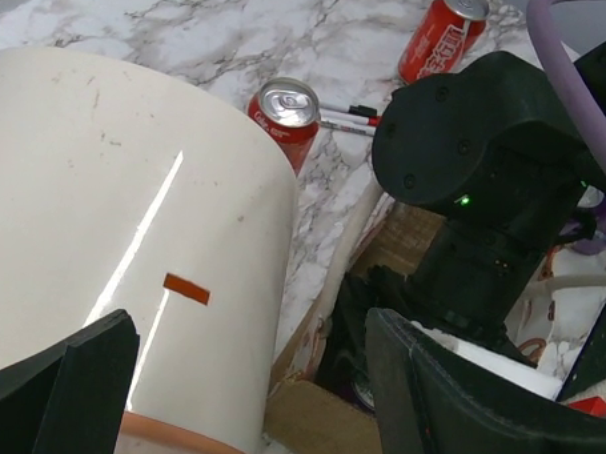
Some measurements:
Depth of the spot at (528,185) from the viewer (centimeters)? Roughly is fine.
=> about 24 centimeters
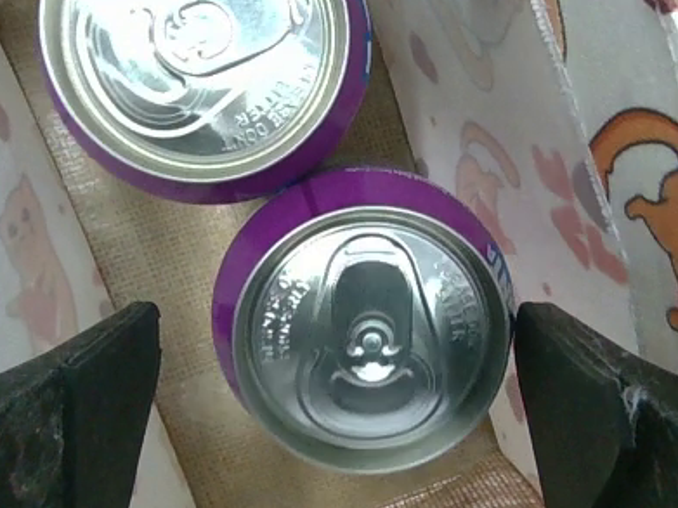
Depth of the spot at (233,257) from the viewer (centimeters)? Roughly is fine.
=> about 14 centimeters
